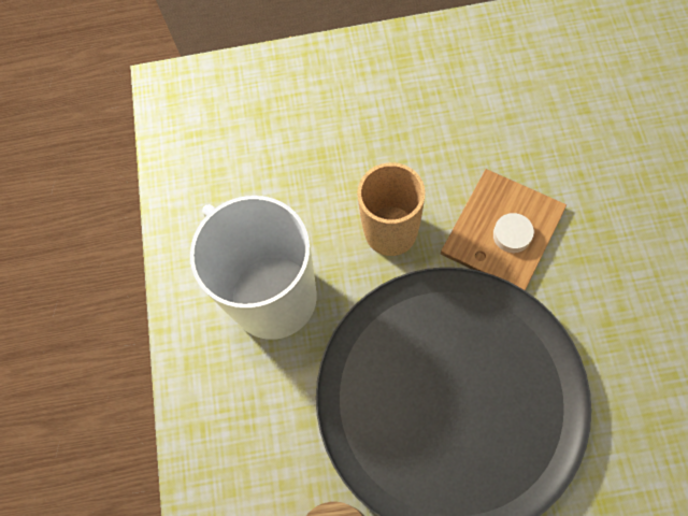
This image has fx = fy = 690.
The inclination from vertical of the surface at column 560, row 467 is 65 degrees.
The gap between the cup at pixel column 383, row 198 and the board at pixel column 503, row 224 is 3 cm.
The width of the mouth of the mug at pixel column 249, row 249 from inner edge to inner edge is 9 cm.
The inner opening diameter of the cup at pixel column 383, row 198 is 5 cm.
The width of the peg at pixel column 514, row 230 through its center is 4 cm.
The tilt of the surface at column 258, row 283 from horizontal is 0 degrees.
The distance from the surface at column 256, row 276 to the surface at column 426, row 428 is 21 cm.
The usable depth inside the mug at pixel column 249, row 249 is 12 cm.
